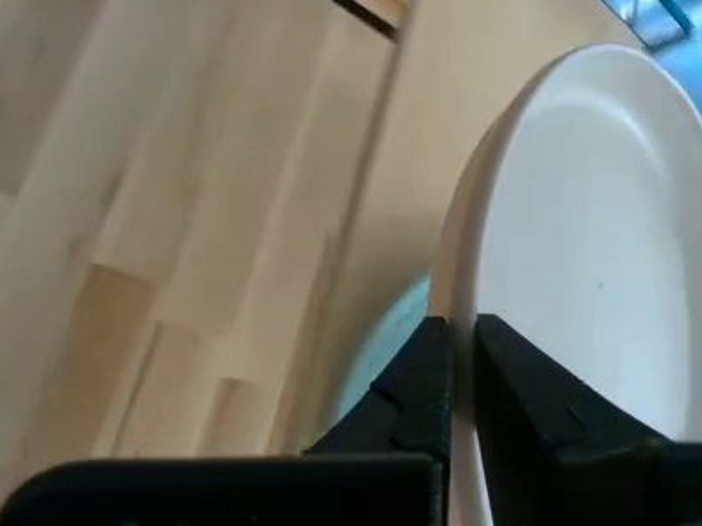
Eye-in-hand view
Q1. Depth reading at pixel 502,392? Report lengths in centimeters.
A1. around 7.6 centimeters

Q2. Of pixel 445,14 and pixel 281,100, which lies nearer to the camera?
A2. pixel 445,14

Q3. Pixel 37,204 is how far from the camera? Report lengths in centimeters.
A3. around 31.6 centimeters

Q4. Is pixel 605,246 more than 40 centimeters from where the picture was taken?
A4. no

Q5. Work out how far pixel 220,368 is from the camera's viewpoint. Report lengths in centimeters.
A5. around 36.3 centimeters

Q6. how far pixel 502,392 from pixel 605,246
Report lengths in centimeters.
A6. around 10.6 centimeters

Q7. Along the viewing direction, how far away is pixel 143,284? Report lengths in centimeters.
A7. around 34.2 centimeters

